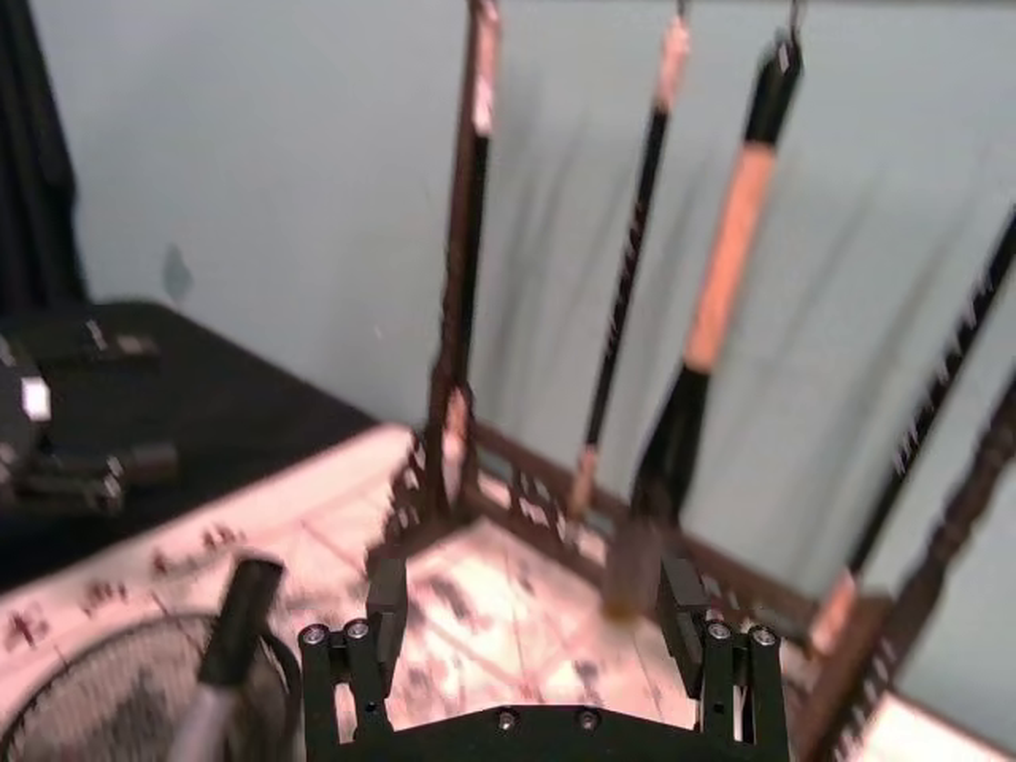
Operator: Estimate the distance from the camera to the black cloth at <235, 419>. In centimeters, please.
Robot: I'd say 59.2 centimeters.
